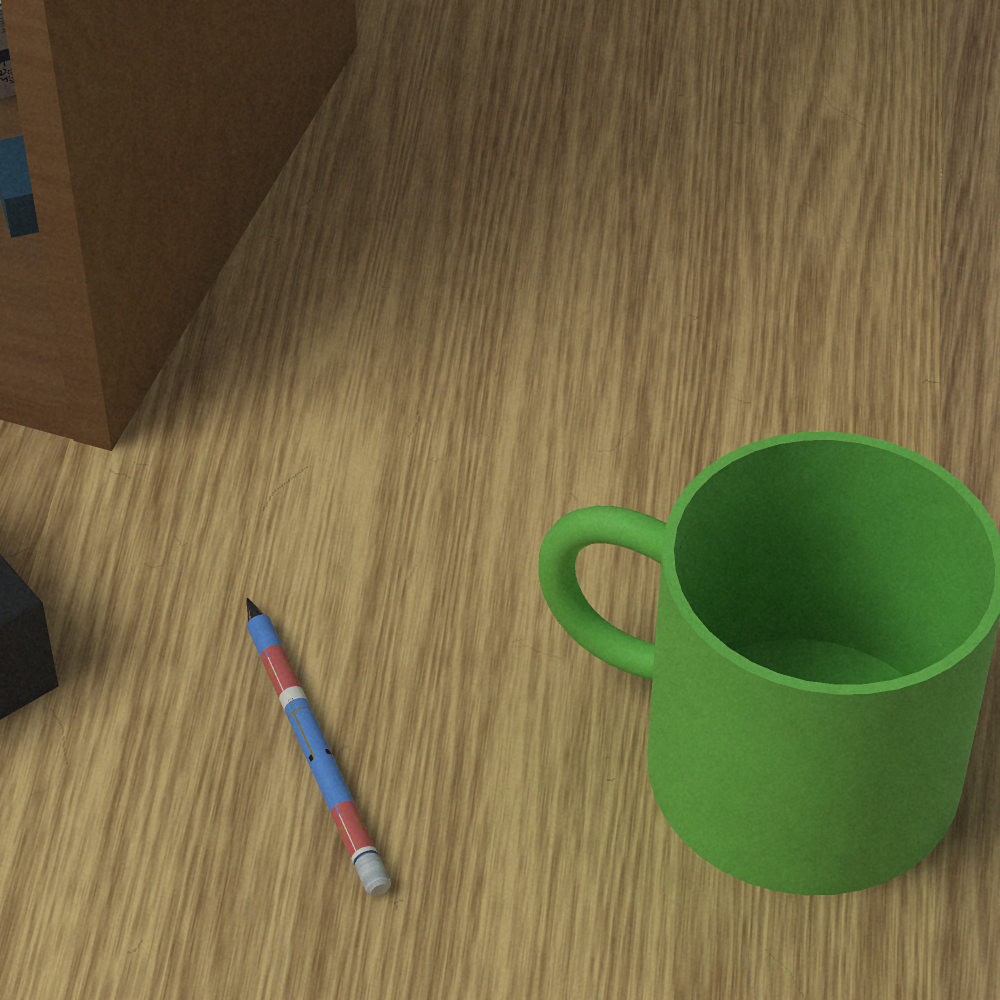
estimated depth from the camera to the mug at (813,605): 772 millimeters
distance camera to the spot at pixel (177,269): 850 millimeters
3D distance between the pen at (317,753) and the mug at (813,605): 144 millimeters
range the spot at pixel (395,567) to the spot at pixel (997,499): 180 millimeters
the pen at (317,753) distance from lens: 754 millimeters
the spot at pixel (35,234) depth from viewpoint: 881 millimeters
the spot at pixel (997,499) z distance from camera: 825 millimeters
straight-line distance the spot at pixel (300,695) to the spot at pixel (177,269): 156 millimeters
